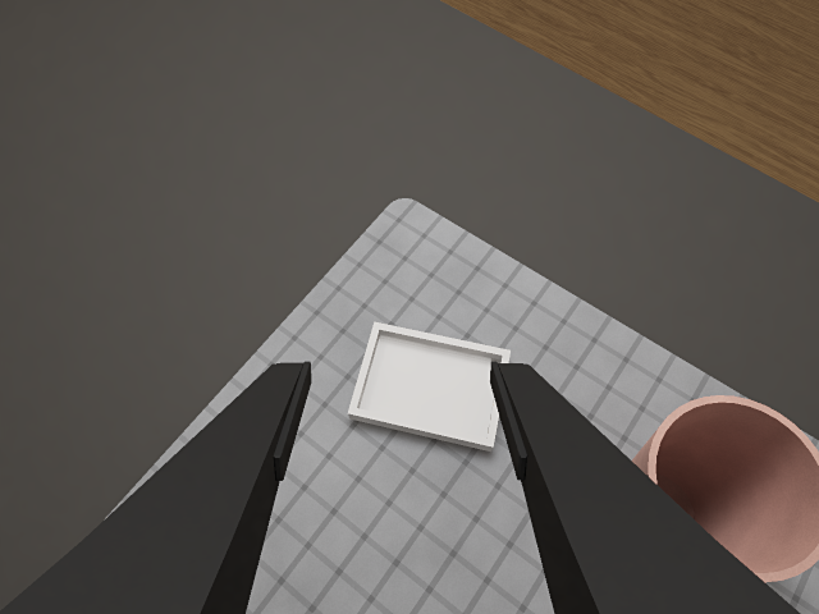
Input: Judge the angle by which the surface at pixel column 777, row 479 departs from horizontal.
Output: 84 degrees
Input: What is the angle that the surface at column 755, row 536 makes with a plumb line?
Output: 6 degrees
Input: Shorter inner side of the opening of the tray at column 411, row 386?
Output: 5.1 centimeters
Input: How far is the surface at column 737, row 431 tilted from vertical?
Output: 6 degrees
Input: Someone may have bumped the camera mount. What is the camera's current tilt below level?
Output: 64 degrees
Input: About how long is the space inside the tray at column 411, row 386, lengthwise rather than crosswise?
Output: 7.6 centimeters
